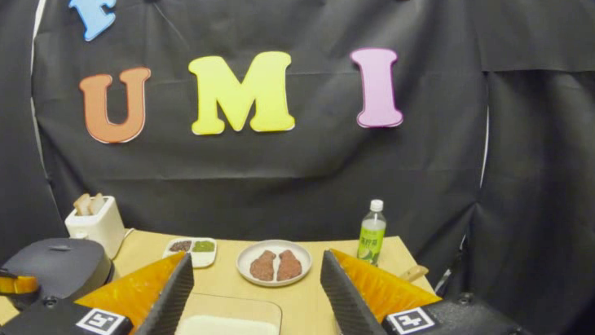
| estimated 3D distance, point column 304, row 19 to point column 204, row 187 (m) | 0.777 |
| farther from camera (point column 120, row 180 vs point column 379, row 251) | point column 120, row 180 |
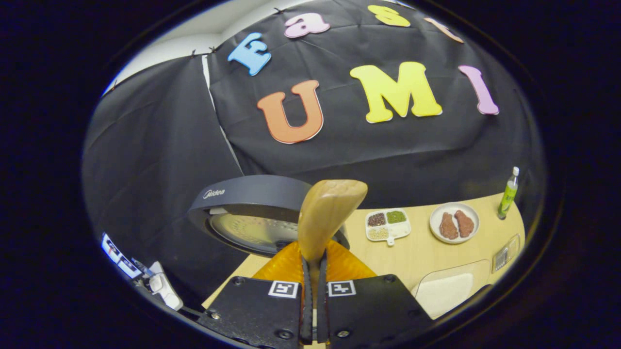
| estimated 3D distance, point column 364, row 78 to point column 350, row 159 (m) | 0.423 |
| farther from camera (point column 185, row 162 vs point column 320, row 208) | point column 185, row 162 |
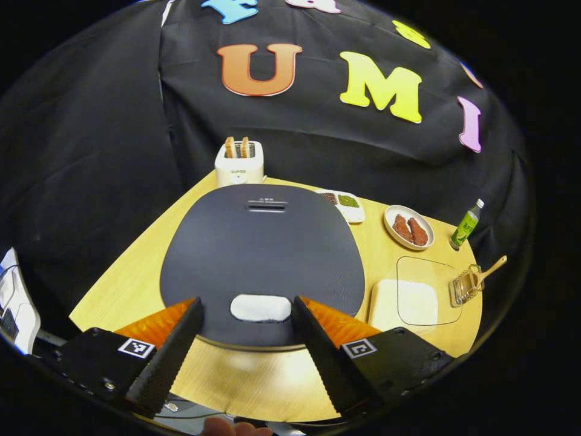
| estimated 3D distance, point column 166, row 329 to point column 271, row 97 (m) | 0.752 |
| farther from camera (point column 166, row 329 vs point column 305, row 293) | point column 305, row 293 |
